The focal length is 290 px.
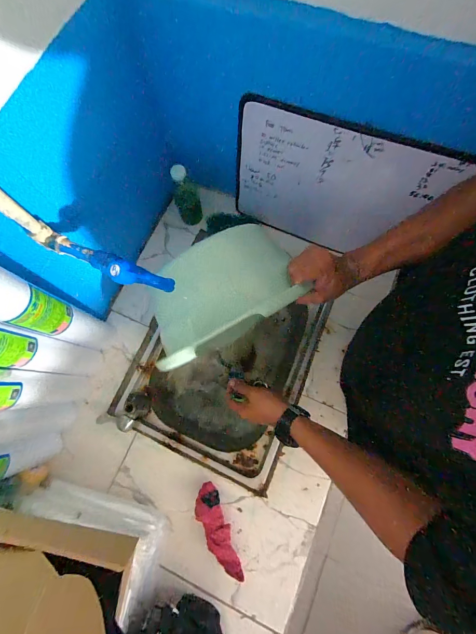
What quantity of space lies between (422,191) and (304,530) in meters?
0.652

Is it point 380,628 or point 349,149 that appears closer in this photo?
point 349,149

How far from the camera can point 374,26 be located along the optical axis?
0.328 metres

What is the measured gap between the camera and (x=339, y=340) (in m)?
0.666

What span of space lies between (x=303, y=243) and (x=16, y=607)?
726mm

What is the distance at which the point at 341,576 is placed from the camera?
1.199 metres

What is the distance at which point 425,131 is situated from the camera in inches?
16.05

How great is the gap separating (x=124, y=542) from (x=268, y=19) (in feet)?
2.326

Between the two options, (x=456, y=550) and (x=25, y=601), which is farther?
(x=456, y=550)

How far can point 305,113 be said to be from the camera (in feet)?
1.472

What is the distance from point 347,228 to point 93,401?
2.157ft

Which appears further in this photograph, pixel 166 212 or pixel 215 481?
pixel 166 212

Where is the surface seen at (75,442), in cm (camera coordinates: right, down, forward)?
(-33.3, 25.5, 59.9)

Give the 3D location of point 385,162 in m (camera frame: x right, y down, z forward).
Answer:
(0.235, -0.249, 0.467)

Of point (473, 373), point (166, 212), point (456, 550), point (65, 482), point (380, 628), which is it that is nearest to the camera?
point (473, 373)

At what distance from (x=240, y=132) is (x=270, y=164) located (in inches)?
3.21

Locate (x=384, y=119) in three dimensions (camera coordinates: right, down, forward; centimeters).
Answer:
(20.9, -28.5, 41.4)

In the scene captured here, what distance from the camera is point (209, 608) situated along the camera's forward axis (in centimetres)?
54.9

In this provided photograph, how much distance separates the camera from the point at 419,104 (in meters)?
0.381

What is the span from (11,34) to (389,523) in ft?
2.996

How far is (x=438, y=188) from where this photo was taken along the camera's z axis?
47.4 centimetres

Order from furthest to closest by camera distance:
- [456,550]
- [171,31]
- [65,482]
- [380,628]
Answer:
[380,628], [65,482], [171,31], [456,550]

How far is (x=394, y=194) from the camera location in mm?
514
